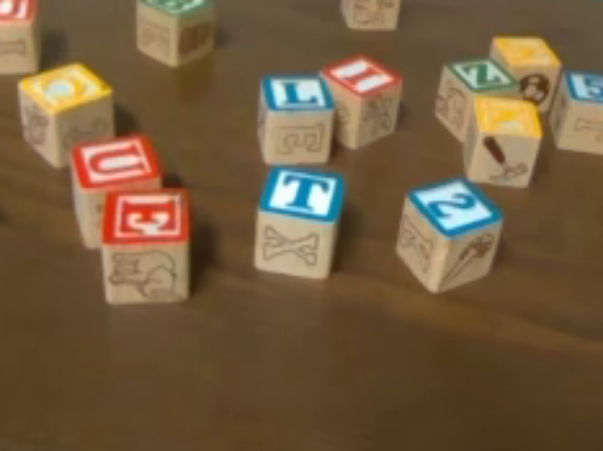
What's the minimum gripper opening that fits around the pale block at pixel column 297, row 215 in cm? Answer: 2.9cm
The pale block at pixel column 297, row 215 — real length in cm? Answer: 4.1cm
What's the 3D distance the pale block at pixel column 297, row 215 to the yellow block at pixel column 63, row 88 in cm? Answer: 12.6cm
